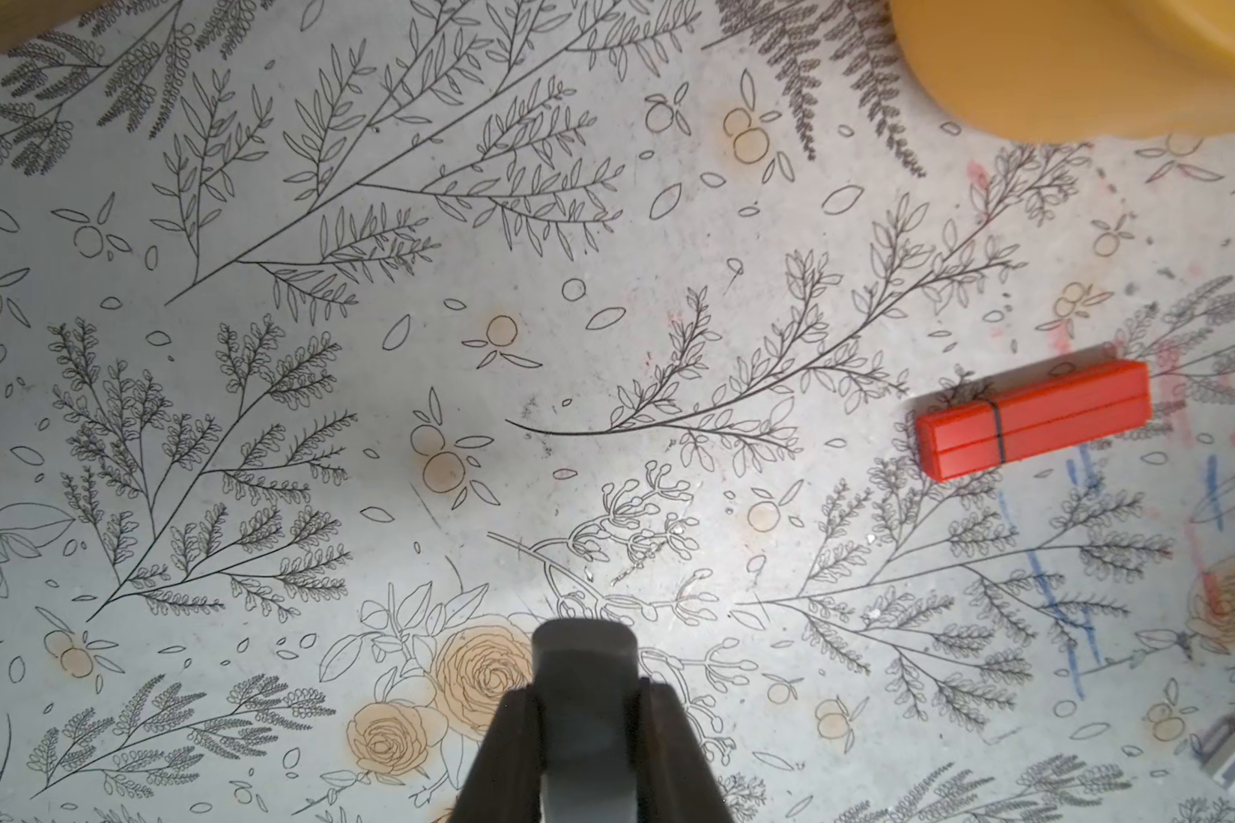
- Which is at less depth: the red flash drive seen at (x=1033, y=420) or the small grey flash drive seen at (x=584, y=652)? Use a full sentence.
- Looking at the red flash drive seen at (x=1033, y=420) and the small grey flash drive seen at (x=584, y=652), the camera sits closer to the small grey flash drive.
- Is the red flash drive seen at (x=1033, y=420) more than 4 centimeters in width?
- nope
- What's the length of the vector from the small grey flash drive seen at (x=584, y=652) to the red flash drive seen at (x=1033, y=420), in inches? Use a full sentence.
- The small grey flash drive seen at (x=584, y=652) and the red flash drive seen at (x=1033, y=420) are 5.1 inches apart.
